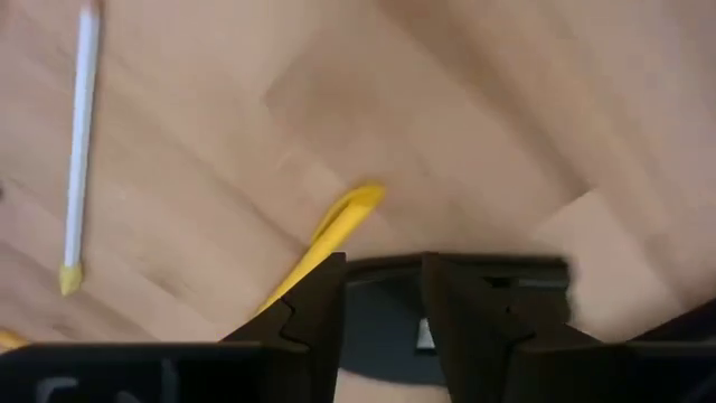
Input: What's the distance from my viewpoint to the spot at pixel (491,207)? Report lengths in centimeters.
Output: 19.2 centimeters
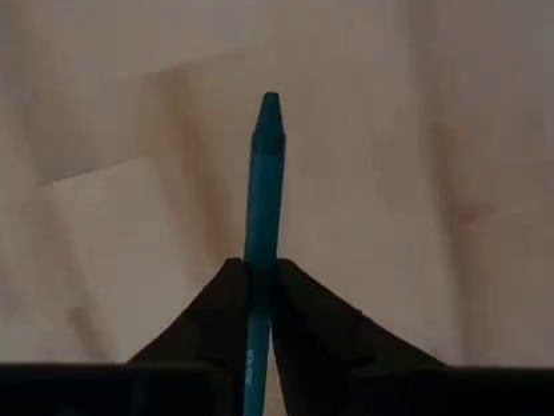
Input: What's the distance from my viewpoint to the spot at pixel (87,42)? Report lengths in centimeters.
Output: 13.6 centimeters
